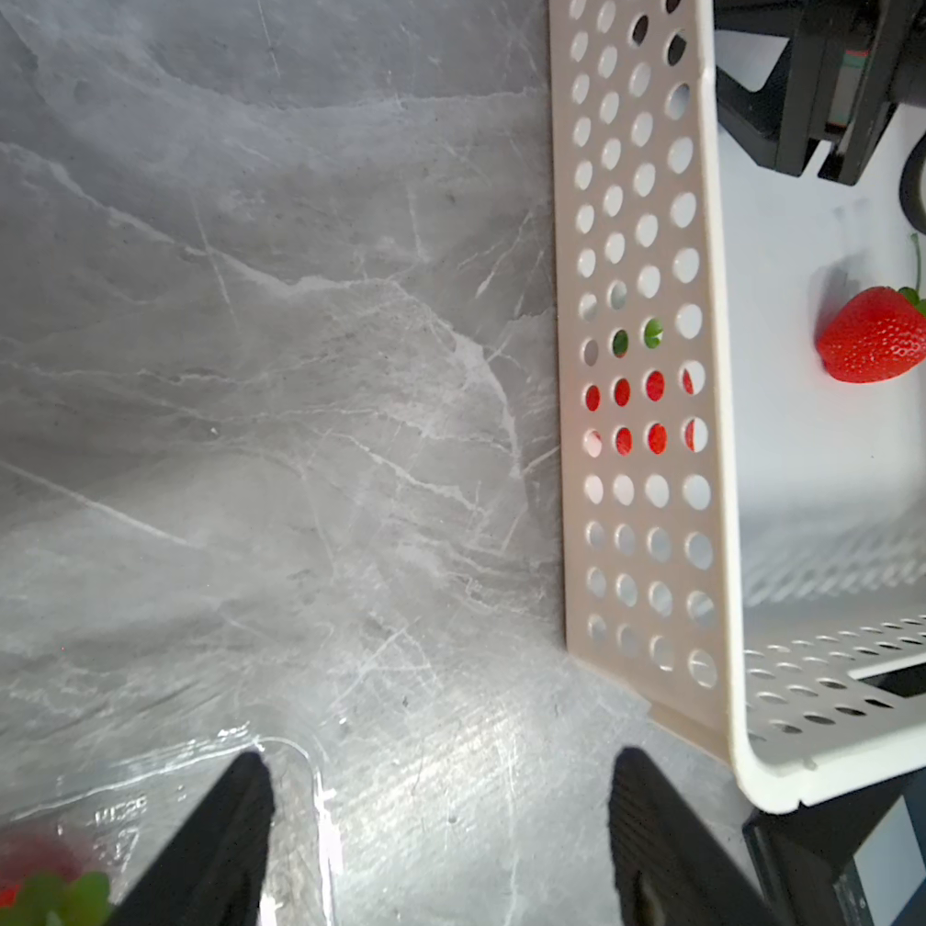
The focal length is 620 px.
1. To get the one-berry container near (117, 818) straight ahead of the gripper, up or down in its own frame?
down
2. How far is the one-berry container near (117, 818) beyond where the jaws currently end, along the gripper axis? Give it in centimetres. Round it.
about 4 cm
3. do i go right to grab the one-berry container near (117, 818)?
no
